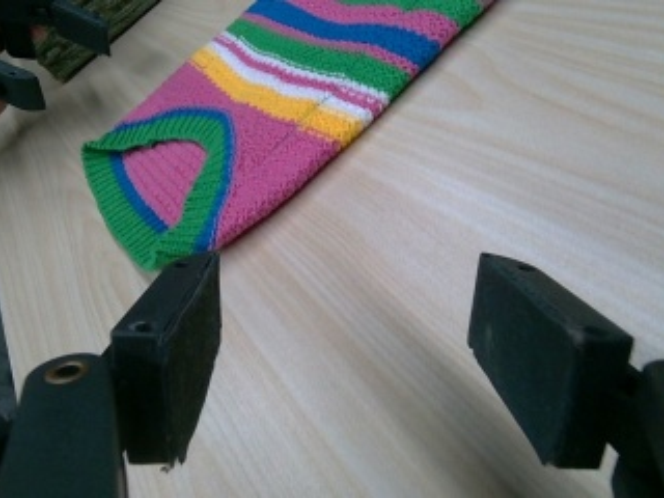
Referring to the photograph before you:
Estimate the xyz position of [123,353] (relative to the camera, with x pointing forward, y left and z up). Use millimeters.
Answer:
(64, 31, -15)

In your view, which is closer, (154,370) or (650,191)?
(154,370)

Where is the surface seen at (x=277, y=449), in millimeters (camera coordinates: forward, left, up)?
(145, 18, -65)

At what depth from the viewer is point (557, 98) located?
0.17 meters

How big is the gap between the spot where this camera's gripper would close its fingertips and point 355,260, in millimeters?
59

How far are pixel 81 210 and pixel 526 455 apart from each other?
0.26 m

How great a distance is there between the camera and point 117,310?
0.681 ft

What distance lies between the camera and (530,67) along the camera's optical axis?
0.618 ft

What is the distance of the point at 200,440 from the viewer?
15.6cm

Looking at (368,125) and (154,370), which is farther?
(368,125)

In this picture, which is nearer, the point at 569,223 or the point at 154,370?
the point at 154,370

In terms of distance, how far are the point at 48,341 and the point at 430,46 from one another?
230 millimetres

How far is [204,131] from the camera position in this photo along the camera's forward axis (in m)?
0.25

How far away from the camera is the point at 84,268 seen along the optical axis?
0.772 ft

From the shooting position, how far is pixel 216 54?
0.28m

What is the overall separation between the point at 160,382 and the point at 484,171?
0.465ft

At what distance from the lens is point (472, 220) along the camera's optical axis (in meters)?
0.16

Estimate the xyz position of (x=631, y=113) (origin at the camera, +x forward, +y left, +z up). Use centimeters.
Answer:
(16.0, -10.2, 4.6)

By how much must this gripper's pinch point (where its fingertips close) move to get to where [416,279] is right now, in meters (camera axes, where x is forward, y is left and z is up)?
(0.045, -0.027, -0.004)

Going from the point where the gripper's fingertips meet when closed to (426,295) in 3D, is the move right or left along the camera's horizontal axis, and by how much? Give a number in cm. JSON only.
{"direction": "right", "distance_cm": 3.0}

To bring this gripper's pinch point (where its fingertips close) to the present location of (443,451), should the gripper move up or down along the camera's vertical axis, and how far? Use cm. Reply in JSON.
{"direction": "down", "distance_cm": 5.0}

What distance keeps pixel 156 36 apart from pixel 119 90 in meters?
0.06

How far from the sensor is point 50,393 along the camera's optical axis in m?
0.06

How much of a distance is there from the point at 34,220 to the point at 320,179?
0.21m

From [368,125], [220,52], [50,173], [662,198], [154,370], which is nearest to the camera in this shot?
[154,370]

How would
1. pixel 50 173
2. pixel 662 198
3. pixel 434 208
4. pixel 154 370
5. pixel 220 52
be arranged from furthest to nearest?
pixel 50 173 > pixel 220 52 > pixel 434 208 > pixel 662 198 > pixel 154 370
